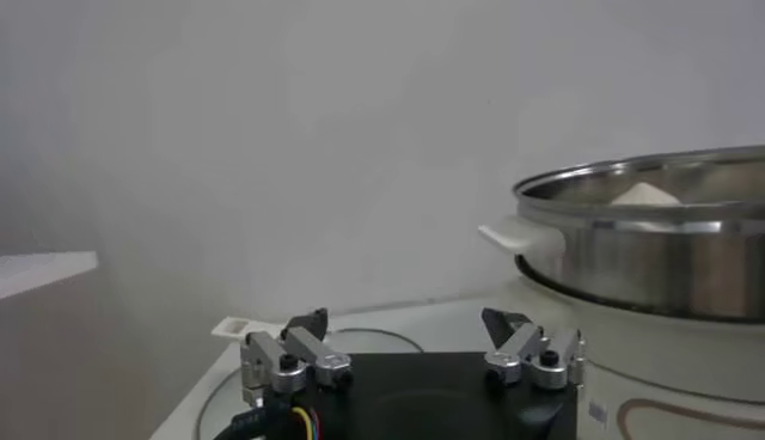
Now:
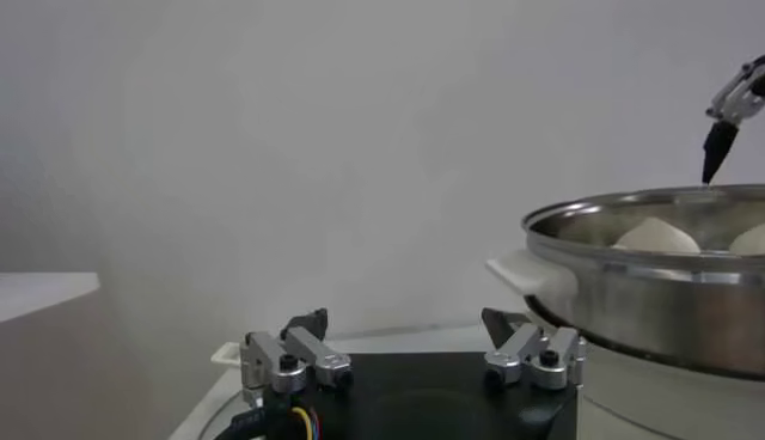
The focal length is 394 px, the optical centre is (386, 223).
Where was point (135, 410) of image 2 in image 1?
[138, 391]
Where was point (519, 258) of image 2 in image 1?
[509, 222]
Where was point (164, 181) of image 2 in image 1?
[157, 162]
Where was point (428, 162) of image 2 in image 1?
[421, 136]
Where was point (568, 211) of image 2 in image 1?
[560, 178]
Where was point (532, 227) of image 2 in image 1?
[523, 192]
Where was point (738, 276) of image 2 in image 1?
[719, 224]
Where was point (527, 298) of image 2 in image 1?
[517, 258]
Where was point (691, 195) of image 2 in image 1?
[679, 160]
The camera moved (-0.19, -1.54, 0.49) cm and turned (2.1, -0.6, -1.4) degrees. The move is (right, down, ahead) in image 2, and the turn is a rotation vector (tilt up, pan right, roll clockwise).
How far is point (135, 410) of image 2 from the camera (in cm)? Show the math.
Same point in image 1: (138, 391)
Lens distortion: small
With the camera's turn undone = (138, 391) rotated by (-2.1, 0.6, 1.4) degrees = (136, 401)
Shift in y = 401 - 410 = -9 px, too small to triangulate
Depth ≈ 74.7 cm
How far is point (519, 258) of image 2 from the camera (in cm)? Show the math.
Same point in image 1: (509, 222)
Lens distortion: small
With the camera's turn undone = (509, 222) rotated by (-2.1, 0.6, 1.4) degrees = (513, 240)
Shift in y = 240 - 258 = -18 px
Pixels from centre = 240 - 223 = 17 px
Depth = (focal length · move down - pixels from centre · move ahead) / shift = (394 · (-1.54) - 17 · 0.49) / (-18) = (-606.76 - 8.33) / (-18) = -615.09 / (-18) = 34.2 cm
